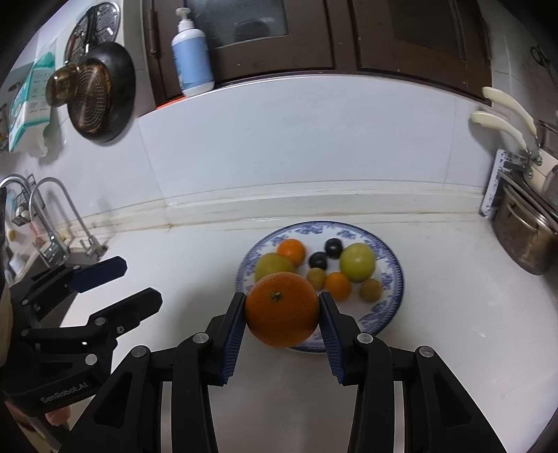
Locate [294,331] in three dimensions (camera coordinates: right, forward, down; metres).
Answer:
(0.006, 0.092, 0.043)

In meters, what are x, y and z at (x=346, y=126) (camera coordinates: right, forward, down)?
(0.099, 0.294, -0.178)

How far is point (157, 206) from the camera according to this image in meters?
0.411

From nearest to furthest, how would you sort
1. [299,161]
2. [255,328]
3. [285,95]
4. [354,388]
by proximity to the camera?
[255,328] < [354,388] < [285,95] < [299,161]

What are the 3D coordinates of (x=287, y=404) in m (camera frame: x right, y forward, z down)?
(0.004, 0.159, 0.155)

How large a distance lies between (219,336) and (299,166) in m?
0.319

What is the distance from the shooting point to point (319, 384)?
0.171m

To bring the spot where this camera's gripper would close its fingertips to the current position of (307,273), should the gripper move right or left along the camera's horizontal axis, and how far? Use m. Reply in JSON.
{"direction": "right", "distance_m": 0.029}

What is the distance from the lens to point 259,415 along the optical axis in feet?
0.494

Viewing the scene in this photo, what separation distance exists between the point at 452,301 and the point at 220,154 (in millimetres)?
423

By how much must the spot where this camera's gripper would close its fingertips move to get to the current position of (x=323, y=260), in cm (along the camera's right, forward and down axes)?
(5.1, 14.3, -0.9)

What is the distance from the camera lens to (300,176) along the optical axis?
1.173ft

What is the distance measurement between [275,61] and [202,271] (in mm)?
378

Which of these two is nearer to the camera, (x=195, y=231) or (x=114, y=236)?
(x=195, y=231)

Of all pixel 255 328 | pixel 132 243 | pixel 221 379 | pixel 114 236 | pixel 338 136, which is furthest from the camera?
pixel 114 236

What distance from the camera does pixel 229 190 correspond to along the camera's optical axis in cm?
38.1

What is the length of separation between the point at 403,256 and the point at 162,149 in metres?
0.452

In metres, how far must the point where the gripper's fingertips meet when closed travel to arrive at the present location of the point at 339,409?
0.133

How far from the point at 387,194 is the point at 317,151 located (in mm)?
148

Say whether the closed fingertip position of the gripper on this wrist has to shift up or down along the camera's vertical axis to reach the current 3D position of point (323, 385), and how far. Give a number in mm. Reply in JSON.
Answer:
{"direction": "down", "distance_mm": 105}

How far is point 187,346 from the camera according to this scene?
0.222 feet

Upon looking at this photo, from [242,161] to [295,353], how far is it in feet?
0.991

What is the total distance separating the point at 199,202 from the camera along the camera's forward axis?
0.398m

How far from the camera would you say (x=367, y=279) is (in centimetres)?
24.0

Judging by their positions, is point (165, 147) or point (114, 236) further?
point (114, 236)

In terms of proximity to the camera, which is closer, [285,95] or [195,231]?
[285,95]

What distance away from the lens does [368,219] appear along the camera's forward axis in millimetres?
365
